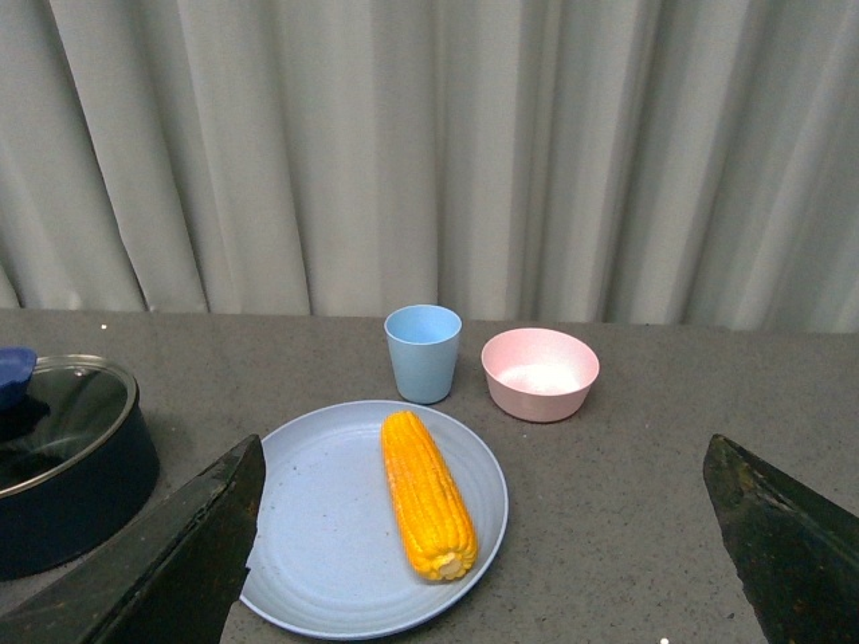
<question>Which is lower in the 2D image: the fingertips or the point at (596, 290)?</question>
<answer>the fingertips</answer>
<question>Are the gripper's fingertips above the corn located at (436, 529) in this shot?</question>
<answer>yes</answer>
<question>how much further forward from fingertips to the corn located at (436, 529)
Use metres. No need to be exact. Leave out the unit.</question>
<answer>0.17</answer>
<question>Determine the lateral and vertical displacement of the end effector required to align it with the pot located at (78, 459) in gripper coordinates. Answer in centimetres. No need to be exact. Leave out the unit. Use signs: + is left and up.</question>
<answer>26, -20</answer>
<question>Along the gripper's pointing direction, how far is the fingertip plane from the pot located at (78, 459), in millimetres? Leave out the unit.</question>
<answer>202</answer>
